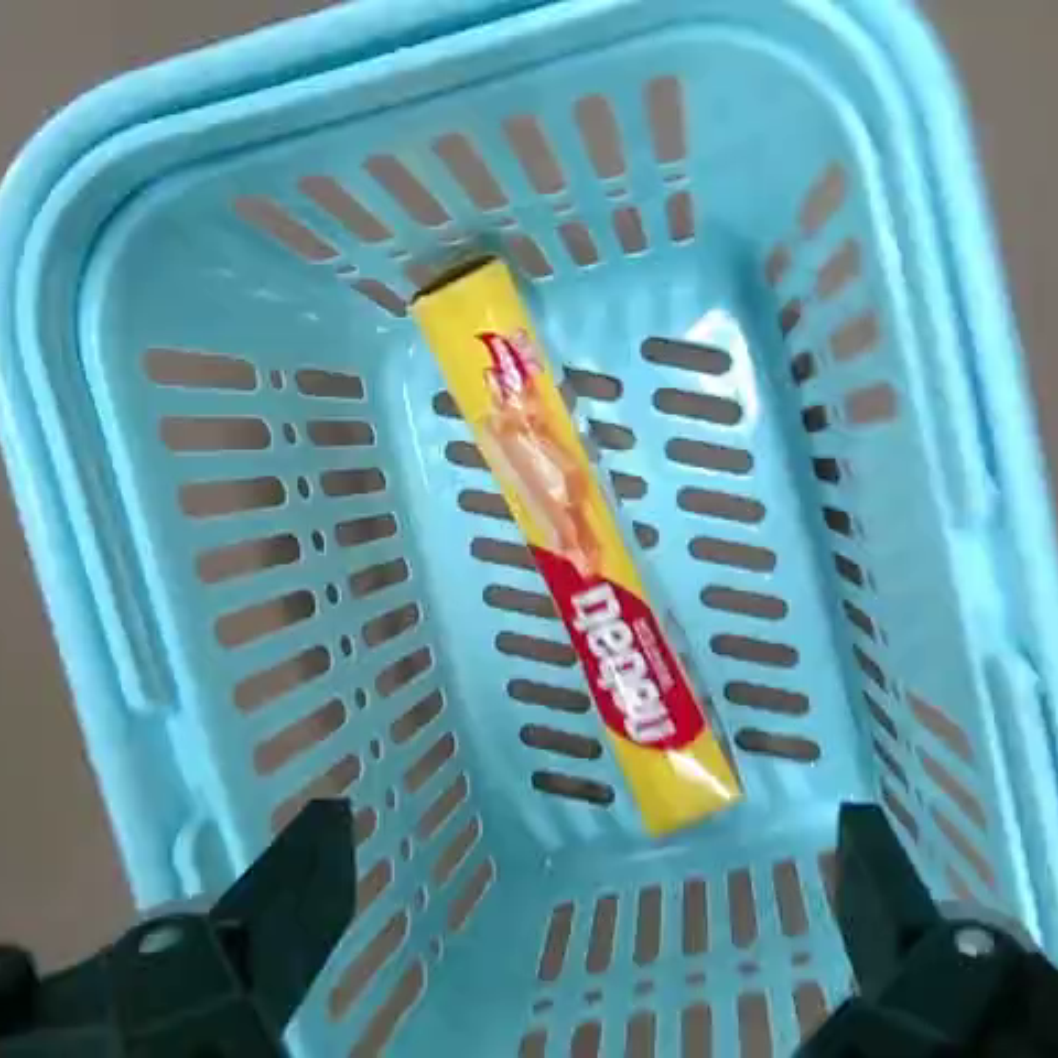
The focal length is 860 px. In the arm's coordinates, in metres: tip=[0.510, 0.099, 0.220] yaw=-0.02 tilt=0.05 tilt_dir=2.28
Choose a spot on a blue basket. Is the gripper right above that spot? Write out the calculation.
Blue basket: pixel (1006, 554)
Where the gripper would land: (639, 661)
Gap right in the image: about 0.090 m
Gap up in the image: about 0.044 m
Image right, in the arm's axes = (cos(yaw), sin(yaw)) = (cos(-0.02), sin(-0.02)) = (1.000, -0.020)
Image up, in the arm's axes = (-sin(yaw), cos(yaw)) = (0.020, 1.000)
Move = gap right * image right + gap up * image up = 0.090 * (1.000, -0.020) + 0.044 * (0.020, 1.000) = (0.091, 0.042) m
Goal = tip + move = (0.510, 0.099) + (0.091, 0.042) = (0.601, 0.141) m
Distance to move = sqrt(0.091^2 + 0.042^2) = 0.100 m
Lined up (within 0.02 m)? 0.100 >= 0.02, so no
